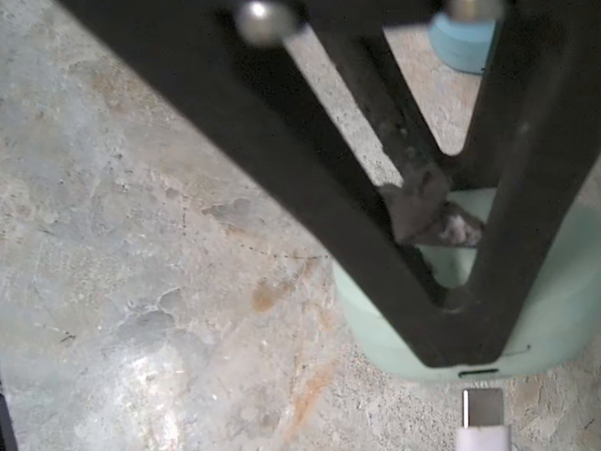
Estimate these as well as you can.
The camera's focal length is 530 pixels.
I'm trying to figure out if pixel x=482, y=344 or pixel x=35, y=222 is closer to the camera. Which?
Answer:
It looks like pixel x=482, y=344 is nearer.
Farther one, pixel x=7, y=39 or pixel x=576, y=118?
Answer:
I think pixel x=7, y=39.
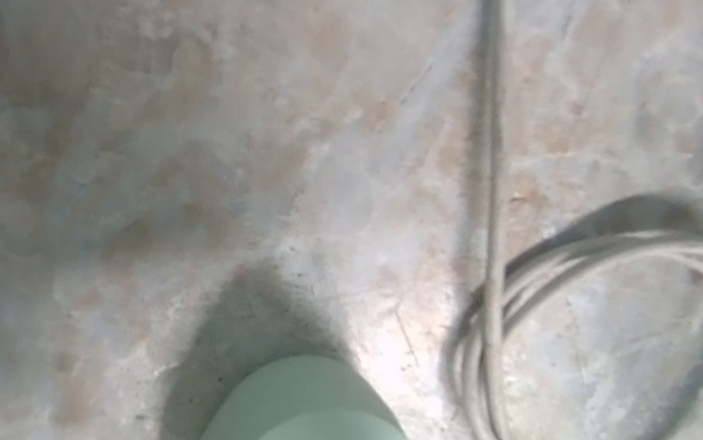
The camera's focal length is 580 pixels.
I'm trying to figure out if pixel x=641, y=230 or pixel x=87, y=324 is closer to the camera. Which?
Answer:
It looks like pixel x=87, y=324 is nearer.
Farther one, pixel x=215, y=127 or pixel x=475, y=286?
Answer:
I think pixel x=475, y=286.
